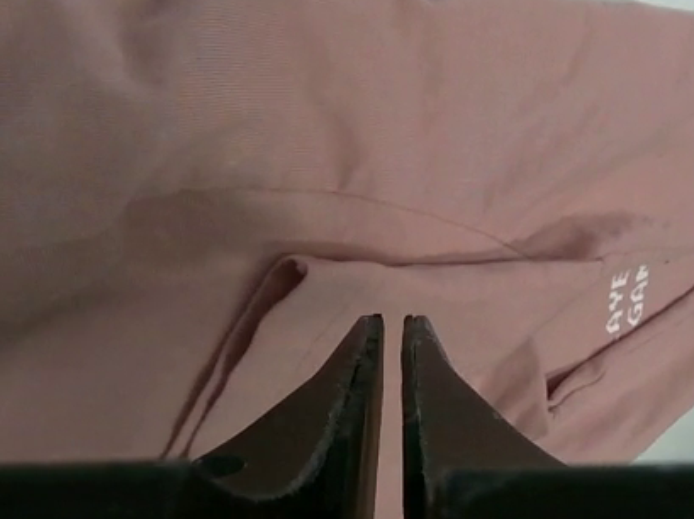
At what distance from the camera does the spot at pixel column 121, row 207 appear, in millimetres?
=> Approximately 151mm
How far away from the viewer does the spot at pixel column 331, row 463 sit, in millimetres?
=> Approximately 74mm
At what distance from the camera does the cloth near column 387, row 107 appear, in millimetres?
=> Approximately 190mm
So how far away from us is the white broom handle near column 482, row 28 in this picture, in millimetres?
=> No white broom handle visible
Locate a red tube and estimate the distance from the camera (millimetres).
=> No red tube visible
